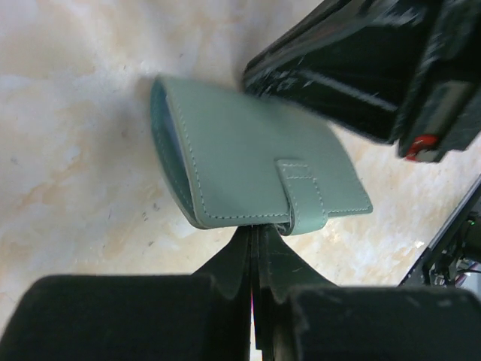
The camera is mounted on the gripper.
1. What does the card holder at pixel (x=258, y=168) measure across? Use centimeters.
Best guess: 9.9cm.
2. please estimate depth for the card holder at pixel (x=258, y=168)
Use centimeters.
The depth is 13.4cm.
